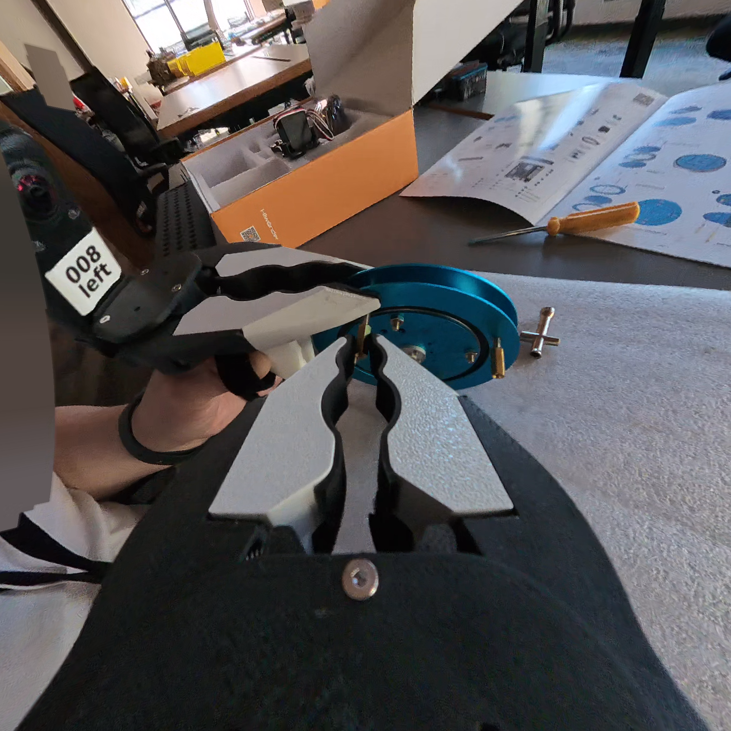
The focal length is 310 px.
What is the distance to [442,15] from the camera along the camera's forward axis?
0.347 meters

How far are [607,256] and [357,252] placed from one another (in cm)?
25.5

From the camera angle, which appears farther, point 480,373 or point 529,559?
point 480,373

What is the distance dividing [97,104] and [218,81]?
168.2cm

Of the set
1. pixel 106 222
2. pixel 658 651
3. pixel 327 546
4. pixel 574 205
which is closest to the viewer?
pixel 658 651

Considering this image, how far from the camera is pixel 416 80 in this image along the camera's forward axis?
37.7 cm

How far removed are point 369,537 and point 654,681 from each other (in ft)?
0.528

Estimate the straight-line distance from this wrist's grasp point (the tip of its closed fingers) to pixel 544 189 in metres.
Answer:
0.325

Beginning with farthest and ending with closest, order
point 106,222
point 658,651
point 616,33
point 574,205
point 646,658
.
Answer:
point 616,33 > point 106,222 > point 574,205 > point 658,651 > point 646,658

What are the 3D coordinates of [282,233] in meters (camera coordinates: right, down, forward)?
(-0.110, -0.175, 0.405)

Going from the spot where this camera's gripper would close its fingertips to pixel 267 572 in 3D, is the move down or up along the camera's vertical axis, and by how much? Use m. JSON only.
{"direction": "down", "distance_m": 0.048}

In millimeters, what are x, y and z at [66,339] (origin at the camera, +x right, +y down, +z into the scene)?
(-1946, -167, 1998)

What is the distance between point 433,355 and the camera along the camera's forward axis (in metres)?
0.186

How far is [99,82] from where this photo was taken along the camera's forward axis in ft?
7.450

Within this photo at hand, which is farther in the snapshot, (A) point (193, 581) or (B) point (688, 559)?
(B) point (688, 559)

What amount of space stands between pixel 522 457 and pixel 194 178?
0.637 m

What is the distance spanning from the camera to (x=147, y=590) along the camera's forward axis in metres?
0.052

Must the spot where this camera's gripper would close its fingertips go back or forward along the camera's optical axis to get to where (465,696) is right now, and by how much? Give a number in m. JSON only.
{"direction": "back", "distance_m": 0.114}

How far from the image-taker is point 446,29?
1.176ft

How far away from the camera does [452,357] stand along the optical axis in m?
0.185

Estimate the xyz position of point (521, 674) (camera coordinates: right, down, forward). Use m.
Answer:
(0.021, 0.041, 0.041)

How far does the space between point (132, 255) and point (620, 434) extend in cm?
256.8

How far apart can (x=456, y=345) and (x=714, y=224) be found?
275 mm

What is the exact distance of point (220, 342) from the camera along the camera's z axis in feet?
0.472

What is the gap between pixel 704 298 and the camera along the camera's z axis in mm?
217

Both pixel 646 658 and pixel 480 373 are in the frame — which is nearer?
pixel 646 658

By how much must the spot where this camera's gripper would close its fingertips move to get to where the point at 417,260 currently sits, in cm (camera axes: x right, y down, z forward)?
(6.0, -10.4, 19.0)
